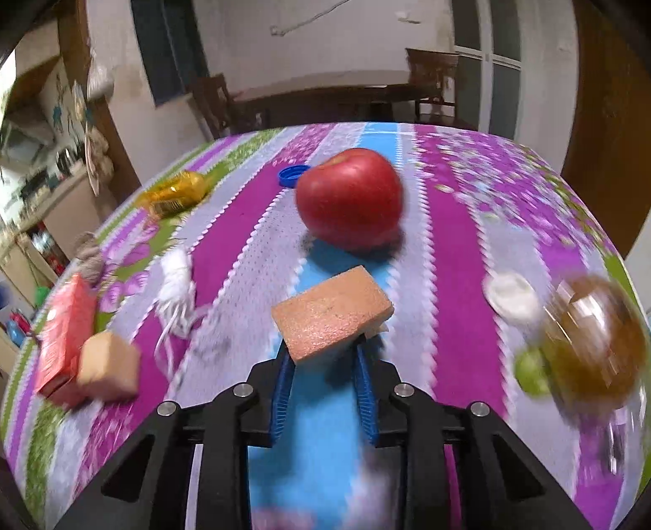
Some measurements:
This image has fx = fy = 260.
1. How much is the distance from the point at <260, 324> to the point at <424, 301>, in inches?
4.0 inches
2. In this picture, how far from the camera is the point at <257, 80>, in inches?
69.6 inches.
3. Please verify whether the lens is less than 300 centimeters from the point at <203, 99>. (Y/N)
Y
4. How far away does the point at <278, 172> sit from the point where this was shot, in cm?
Estimated at 30.6 centimeters.
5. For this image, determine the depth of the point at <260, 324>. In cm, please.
Roughly 15.1 centimeters.
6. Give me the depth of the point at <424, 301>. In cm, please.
Roughly 14.7 centimeters from the viewpoint.
